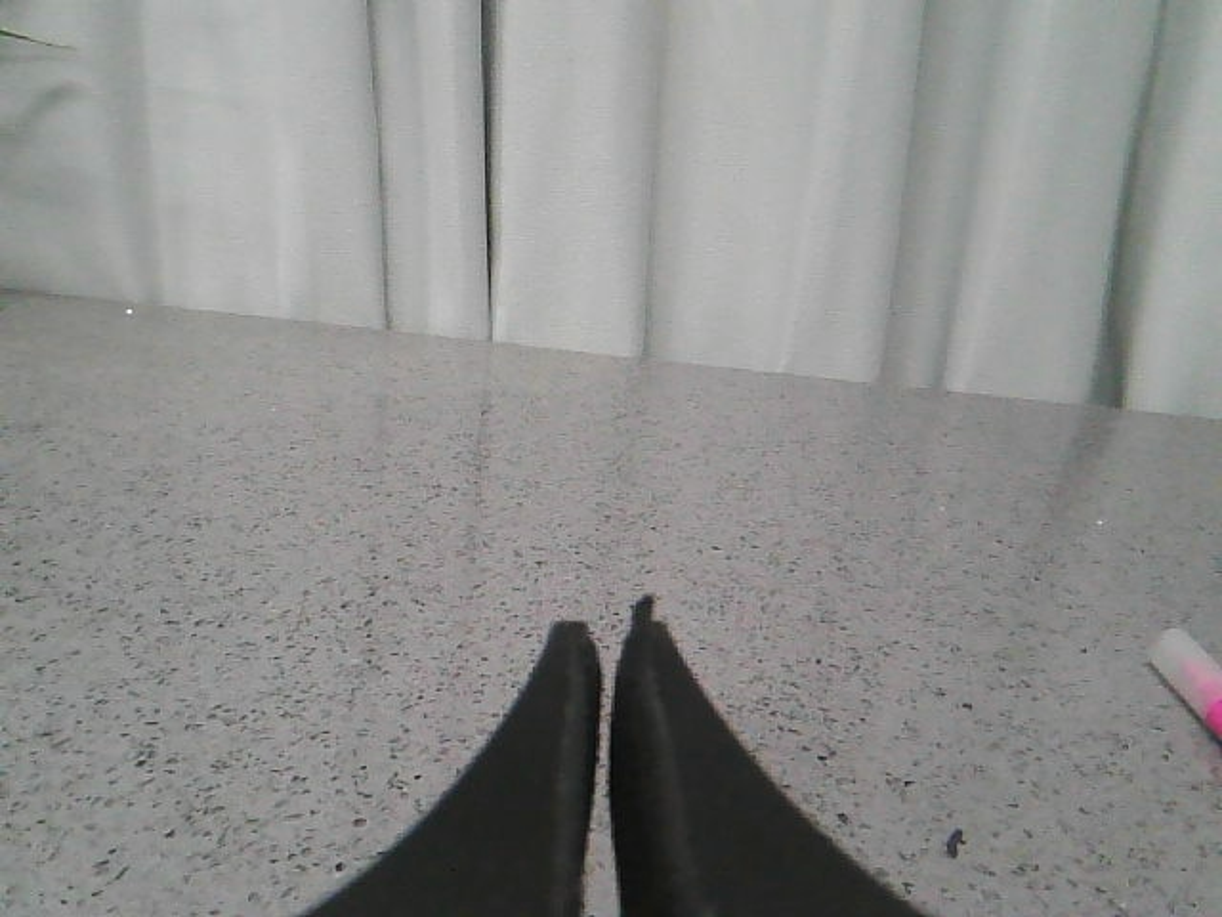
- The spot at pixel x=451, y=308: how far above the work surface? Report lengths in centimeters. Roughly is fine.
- It's 2 cm up.
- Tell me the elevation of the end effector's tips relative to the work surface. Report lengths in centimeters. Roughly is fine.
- The drop is 10 cm.
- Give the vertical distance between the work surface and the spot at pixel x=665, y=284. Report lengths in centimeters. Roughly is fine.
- Its height is 5 cm.
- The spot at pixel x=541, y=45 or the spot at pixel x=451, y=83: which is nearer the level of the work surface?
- The spot at pixel x=451, y=83 is lower.
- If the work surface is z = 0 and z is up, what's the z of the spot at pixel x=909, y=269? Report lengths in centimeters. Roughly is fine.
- Its height is 7 cm.
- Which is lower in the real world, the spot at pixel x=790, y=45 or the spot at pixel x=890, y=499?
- It's the spot at pixel x=890, y=499.
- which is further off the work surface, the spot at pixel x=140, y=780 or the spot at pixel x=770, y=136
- It's the spot at pixel x=770, y=136.
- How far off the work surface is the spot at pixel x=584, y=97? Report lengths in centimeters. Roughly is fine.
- It's 16 cm up.
